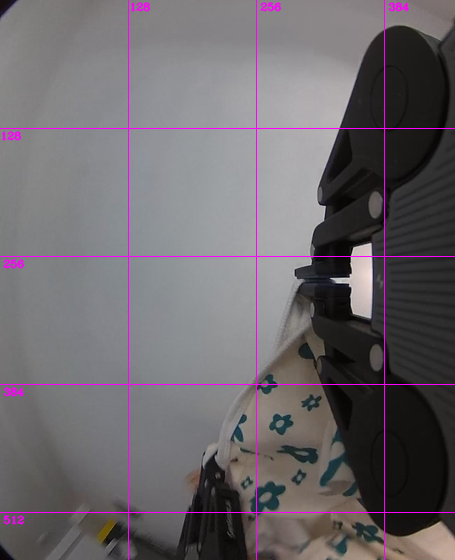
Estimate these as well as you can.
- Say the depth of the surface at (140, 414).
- The camera is separated from the surface at (140, 414) by 51.6 centimetres.
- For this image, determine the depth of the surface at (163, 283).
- Measured from the camera, the surface at (163, 283) is 45.8 centimetres away.
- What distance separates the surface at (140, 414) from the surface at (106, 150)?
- distance from the surface at (140, 414) to the surface at (106, 150) is roughly 57.9 centimetres
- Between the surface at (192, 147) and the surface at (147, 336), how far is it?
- The actual distance between the surface at (147, 336) and the surface at (192, 147) is close to 36.3 centimetres.
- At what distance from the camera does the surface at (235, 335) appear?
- Measured from the camera, the surface at (235, 335) is 45.9 centimetres away.
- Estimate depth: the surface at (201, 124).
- The scene depth at the surface at (201, 124) is 41.0 centimetres.
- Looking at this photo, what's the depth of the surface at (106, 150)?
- Seen from the camera, the surface at (106, 150) lies at a depth of 43.4 centimetres.
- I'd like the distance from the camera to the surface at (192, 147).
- The distance from the camera to the surface at (192, 147) is 41.8 centimetres.
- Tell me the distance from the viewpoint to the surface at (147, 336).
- From where the picture was taken, the surface at (147, 336) is about 47.8 centimetres away.
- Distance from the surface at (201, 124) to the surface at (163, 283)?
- The distance separating the surface at (163, 283) and the surface at (201, 124) is roughly 29.9 centimetres.
